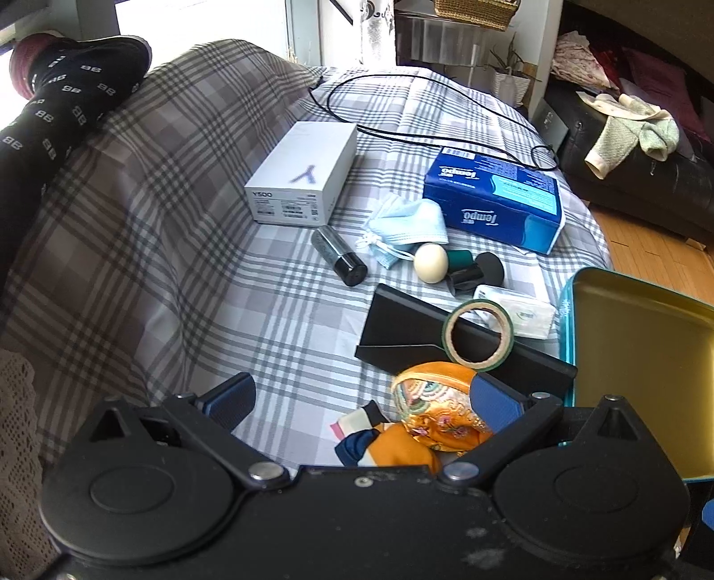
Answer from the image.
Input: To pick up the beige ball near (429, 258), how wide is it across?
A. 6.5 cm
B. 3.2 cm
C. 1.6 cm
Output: B
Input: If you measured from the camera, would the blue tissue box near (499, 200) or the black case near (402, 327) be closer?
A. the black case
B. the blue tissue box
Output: A
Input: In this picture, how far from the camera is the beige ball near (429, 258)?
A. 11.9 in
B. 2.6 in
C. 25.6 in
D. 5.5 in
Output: A
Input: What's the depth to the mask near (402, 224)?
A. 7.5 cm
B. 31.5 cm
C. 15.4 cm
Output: B
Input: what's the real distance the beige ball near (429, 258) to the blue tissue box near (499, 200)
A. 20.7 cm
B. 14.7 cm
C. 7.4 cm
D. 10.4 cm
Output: D
